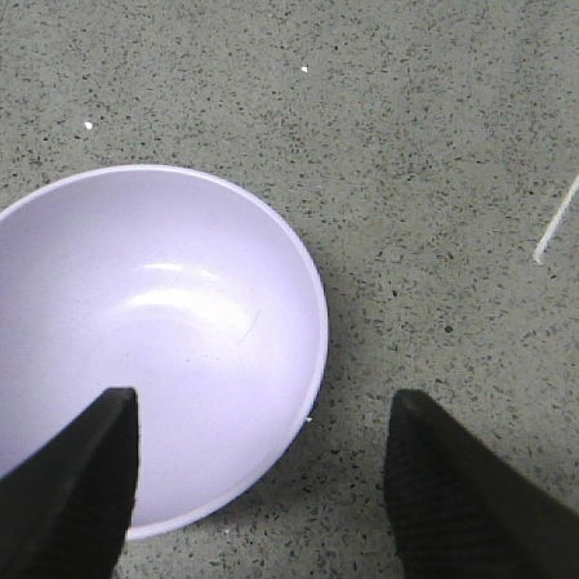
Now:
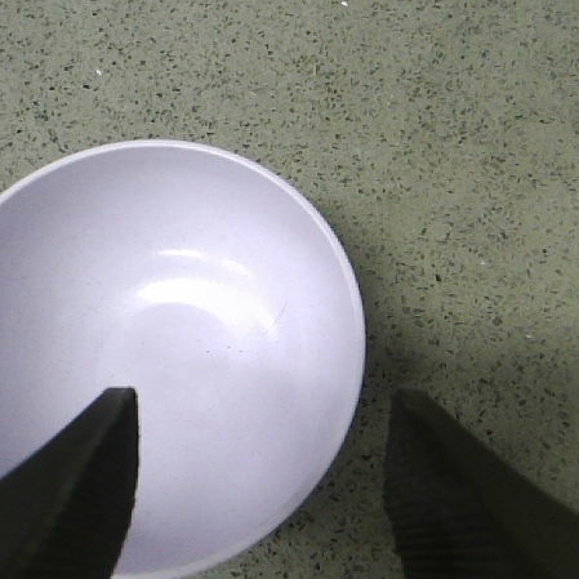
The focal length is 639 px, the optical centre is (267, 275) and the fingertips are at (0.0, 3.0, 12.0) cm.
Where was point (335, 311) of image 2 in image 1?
[304, 320]
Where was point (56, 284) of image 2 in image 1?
[49, 297]
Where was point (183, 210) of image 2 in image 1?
[167, 230]
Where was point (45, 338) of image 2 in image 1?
[39, 347]
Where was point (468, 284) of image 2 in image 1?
[421, 297]
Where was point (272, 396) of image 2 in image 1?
[246, 397]
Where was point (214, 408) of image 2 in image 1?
[194, 409]
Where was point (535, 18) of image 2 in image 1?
[468, 79]
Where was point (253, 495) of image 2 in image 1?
[226, 481]
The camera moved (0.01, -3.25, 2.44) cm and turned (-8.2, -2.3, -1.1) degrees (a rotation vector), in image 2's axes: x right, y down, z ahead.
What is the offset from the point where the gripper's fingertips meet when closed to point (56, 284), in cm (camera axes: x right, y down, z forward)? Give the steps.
In image 1: (49, 297)
Lens distortion: small
With the camera's turn undone = (49, 297) rotated by (8.2, 2.3, 1.1) degrees = (77, 202)
Shift in y = 202 - 284 = -82 px
Pixels from centre = 202 - 275 = -73 px
Depth = (focal length · move down - pixels from centre · move ahead) / shift = (639 · (-3.25) - (-73) · 2.44) / (-82) = (-2076.75 - (-178.12)) / (-82) = -1898.63 / (-82) = 23.2 cm
Right of the camera = (x - centre x) · depth / focal length = (56 - 267) · 23.2 / 639 = -7.7 cm
Down from the camera = (y - centre y) · depth / focal length = (284 - 275) · 23.2 / 639 = 0.3 cm
Offset = (right, down, depth) - fingertips = (-7.7, 0.3, 23.2) - (0.0, 3.0, 12.0) = (-7.7, -2.7, 11.2) cm
Would closing now pinch that exact spot? no
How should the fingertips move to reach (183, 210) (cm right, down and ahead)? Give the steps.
In image 1: (167, 230)
Lens distortion: small
With the camera's turn undone = (167, 230) rotated by (8.2, 2.3, 1.1) degrees = (193, 135)
Shift in y = 135 - 210 = -75 px
Pixels from centre = 135 - 275 = -140 px
Depth = (focal length · move down - pixels from centre · move ahead) / shift = (639 · (-3.25) - (-140) · 2.44) / (-75) = (-2076.75 - (-341.6)) / (-75) = -1735.15 / (-75) = 23.1 cm
Right of the camera = (x - centre x) · depth / focal length = (183 - 267) · 23.1 / 639 = -3.0 cm
Down from the camera = (y - centre y) · depth / focal length = (210 - 275) · 23.1 / 639 = -2.3 cm
Offset = (right, down, depth) - fingertips = (-3.0, -2.3, 23.1) - (0.0, 3.0, 12.0) = (-3.0, -5.3, 11.1) cm
Would closing now pinch that exact spot? no
